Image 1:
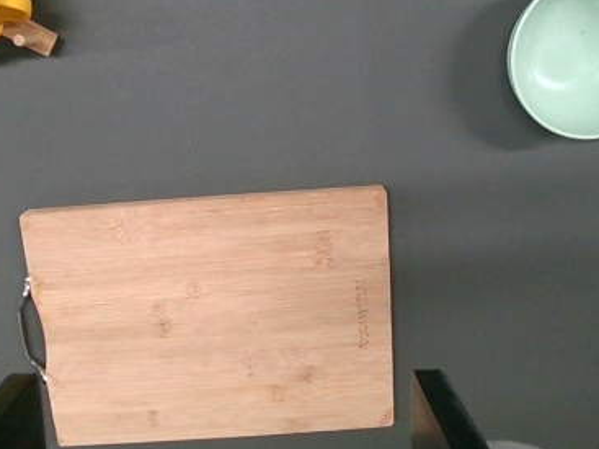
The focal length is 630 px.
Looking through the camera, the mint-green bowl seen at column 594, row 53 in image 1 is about 54 centimeters away.
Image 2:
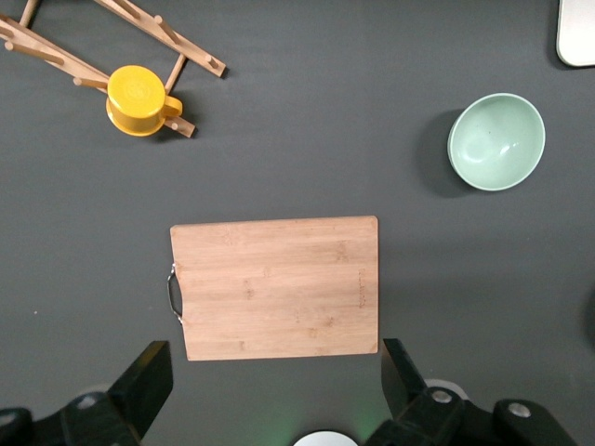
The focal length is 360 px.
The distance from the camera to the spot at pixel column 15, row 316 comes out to 62 centimeters.
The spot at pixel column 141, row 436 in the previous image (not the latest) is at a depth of 63 centimeters.
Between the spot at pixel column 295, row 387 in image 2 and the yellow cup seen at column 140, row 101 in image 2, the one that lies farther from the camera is the spot at pixel column 295, row 387 in image 2.
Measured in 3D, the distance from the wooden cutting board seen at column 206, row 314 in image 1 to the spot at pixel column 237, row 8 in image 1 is 28 centimeters.
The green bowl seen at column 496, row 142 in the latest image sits 55 centimeters from the camera.
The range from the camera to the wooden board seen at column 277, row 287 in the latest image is 59 centimeters.
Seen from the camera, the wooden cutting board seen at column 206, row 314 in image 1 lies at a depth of 59 centimeters.
